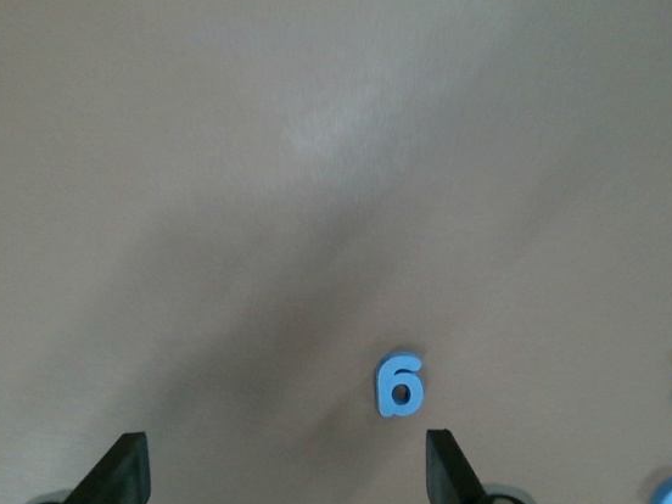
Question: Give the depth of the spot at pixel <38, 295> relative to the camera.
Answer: I'd estimate 242mm.

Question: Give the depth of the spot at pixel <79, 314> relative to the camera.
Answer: Looks like 244mm.

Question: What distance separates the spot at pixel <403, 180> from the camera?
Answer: Its depth is about 247mm.

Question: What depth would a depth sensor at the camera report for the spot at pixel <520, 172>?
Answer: Around 250mm.

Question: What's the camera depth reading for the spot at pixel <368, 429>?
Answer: 260mm, roughly.

